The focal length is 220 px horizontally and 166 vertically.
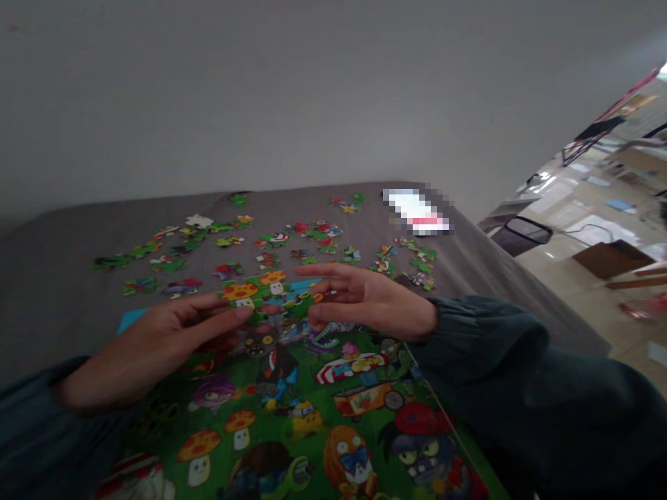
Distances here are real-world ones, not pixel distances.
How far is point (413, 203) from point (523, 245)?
3.720 ft

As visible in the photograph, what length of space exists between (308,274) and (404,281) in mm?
157

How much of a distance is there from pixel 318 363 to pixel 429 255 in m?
0.26

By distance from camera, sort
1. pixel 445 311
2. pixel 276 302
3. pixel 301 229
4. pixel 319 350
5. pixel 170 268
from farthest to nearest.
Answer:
pixel 301 229, pixel 170 268, pixel 319 350, pixel 276 302, pixel 445 311

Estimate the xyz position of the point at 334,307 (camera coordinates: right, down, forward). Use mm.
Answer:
(1, 65, 188)

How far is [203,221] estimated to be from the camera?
0.35m

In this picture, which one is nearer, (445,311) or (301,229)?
(445,311)

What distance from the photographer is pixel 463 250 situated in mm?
372

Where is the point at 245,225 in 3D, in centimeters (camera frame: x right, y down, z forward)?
(-14.1, -5.3, 36.3)

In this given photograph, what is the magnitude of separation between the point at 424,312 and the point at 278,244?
23.8cm

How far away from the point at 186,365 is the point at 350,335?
6.54 inches

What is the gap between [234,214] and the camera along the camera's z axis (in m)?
0.38

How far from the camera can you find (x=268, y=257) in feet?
1.06

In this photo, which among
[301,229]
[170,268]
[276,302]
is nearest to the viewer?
[276,302]

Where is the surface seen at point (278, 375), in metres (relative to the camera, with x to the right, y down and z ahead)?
(-0.053, 0.163, 0.217)

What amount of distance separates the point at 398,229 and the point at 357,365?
282mm

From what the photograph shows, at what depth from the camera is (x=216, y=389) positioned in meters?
0.21

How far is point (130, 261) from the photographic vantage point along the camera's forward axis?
29.3 centimetres

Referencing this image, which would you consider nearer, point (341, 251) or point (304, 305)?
point (304, 305)

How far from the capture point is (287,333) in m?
0.25

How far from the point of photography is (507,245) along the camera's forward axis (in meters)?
1.22

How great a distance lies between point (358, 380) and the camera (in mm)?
222
